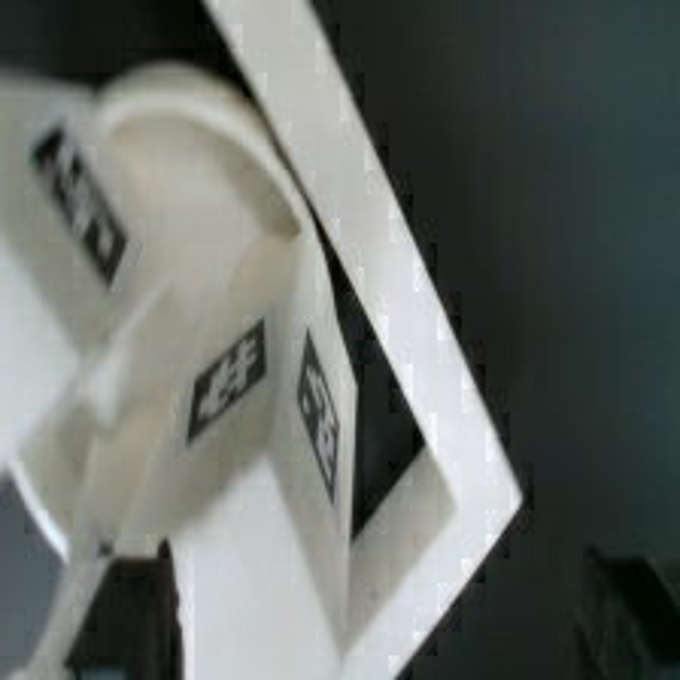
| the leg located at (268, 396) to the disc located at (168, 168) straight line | 7.3 cm |
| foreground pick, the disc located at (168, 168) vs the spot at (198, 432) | the spot at (198, 432) |
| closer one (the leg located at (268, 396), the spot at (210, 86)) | the leg located at (268, 396) |
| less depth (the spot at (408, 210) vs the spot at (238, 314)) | the spot at (238, 314) |
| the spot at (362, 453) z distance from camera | 20.4 cm |
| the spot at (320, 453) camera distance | 11.5 cm |
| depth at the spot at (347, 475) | 13.1 cm |
